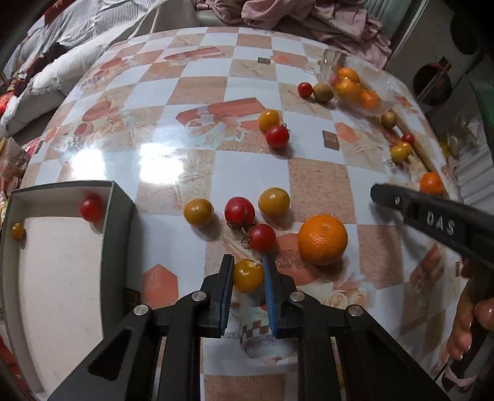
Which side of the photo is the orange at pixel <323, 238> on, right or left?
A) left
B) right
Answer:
B
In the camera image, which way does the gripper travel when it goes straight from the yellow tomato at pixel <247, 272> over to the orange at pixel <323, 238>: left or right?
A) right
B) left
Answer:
A
